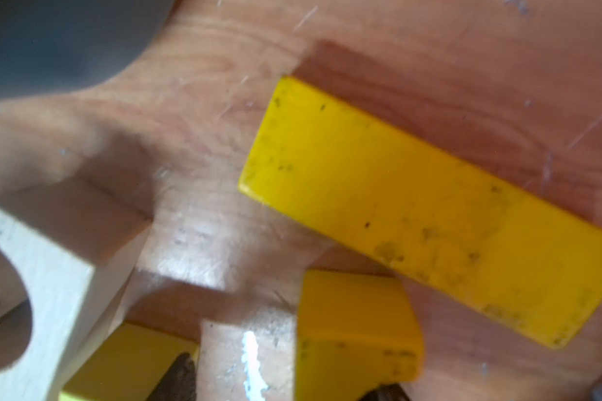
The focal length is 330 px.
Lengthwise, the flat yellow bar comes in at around 4 inches.
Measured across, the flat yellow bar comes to 1 inch.
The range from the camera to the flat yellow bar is 3 inches.
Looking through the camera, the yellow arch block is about 3 inches away.
